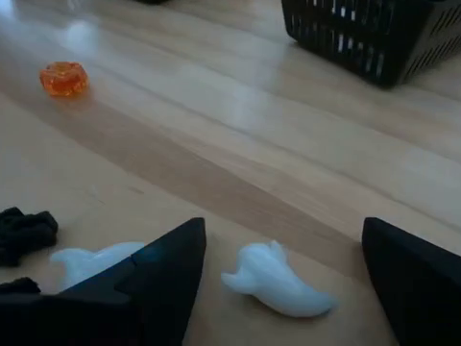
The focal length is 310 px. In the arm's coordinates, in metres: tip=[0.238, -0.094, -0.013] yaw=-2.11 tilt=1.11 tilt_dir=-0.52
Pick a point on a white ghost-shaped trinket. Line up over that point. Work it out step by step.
White ghost-shaped trinket: pixel (275, 279)
Going straight down, the gripper lands at: (284, 237)
Gap right in the image ≈ -0.005 m
Gap up in the image ≈ -0.019 m
Image right, in the arm's axes = (cos(yaw), sin(yaw)) = (cos(-2.11), sin(-2.11)) = (-0.513, -0.858)
Image up, in the arm's axes = (-sin(yaw), cos(yaw)) = (0.858, -0.513)
Move = gap right * image right + gap up * image up = -0.005 * (-0.513, -0.858) + (-0.019) * (0.858, -0.513) = (-0.014, 0.014) m
New position = tip + move = (0.238, -0.094) + (-0.014, 0.014) = (0.224, -0.080) m
Length of the move = sqrt((-0.014)^2 + 0.014^2) = 0.01980 m
Lined up before moving (within 0.02 m)? 0.01980 < 0.02, so yes
